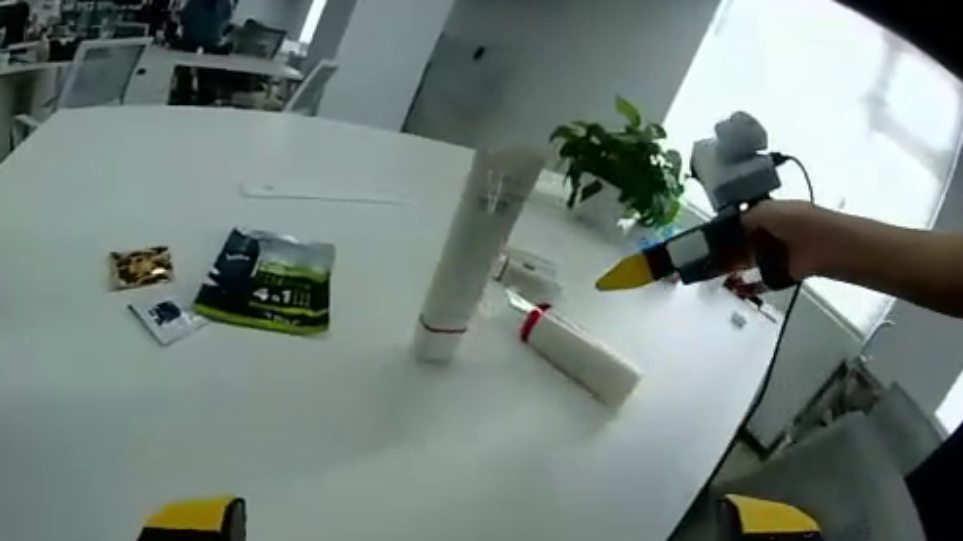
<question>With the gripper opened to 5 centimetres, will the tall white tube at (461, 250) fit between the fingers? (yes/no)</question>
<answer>Yes.</answer>
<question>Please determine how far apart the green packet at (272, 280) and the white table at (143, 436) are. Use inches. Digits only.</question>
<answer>7.7</answer>
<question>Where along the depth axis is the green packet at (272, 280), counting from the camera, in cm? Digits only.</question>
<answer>33.7</answer>
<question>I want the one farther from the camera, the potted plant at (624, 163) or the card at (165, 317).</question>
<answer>potted plant</answer>
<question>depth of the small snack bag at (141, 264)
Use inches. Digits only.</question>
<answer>10.7</answer>
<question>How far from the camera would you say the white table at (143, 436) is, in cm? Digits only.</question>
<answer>17.1</answer>
